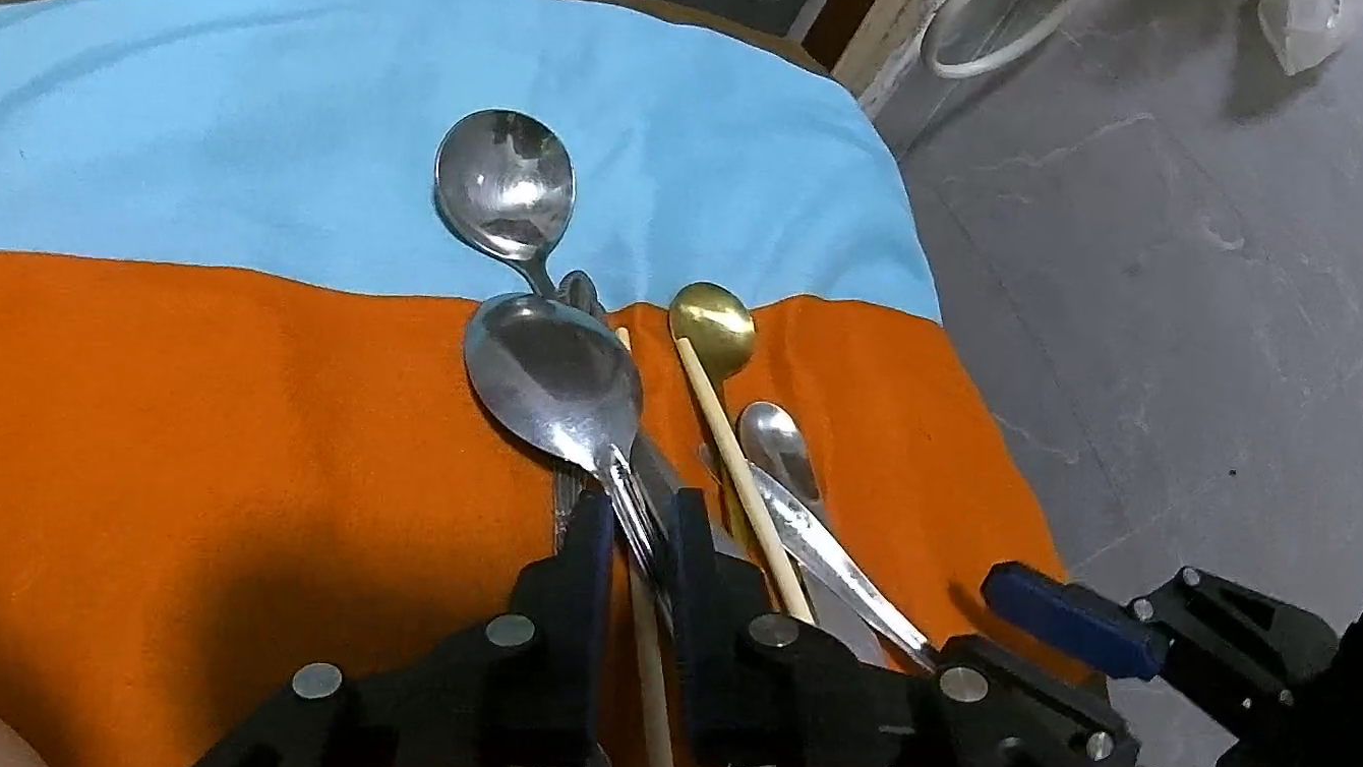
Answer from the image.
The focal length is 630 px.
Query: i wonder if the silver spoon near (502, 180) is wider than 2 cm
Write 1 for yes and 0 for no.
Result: 1
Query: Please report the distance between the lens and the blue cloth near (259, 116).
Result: 15.0 cm
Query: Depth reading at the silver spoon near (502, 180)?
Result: 16.8 cm
